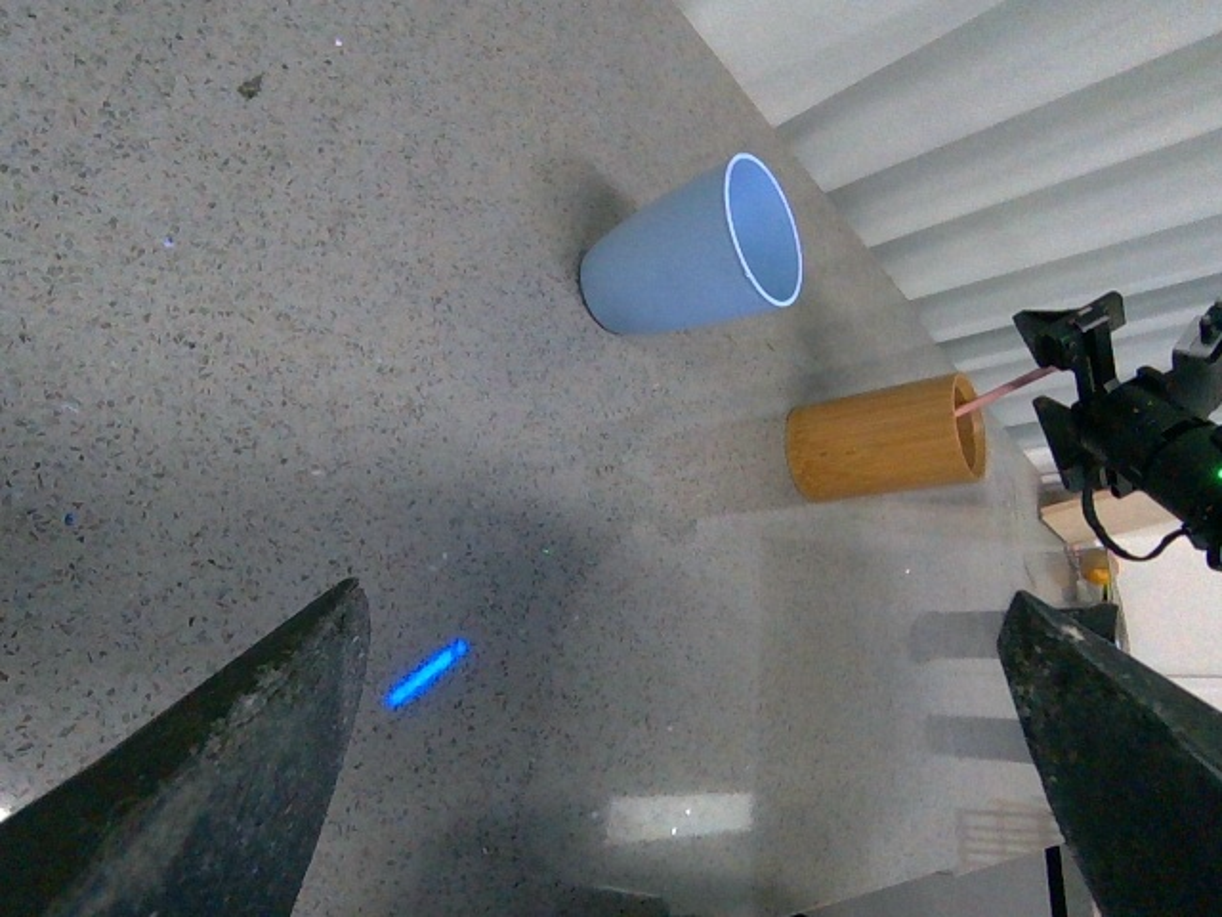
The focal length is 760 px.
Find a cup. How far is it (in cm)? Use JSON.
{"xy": [711, 253], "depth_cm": 35.9}
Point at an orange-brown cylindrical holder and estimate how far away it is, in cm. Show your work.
Pixel: (898, 438)
Endpoints: (790, 462), (982, 423)
Size in pixels = sqrt((982 - 790)^2 + (462 - 423)^2) = 196 px
True size ≈ 14.2 cm
Distance from the camera = focal length * true size / size in pixels = 760 * 14.2 / 196 = 55.1 cm
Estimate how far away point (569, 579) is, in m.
0.378
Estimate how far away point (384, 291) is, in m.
0.318
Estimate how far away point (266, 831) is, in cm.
7.5
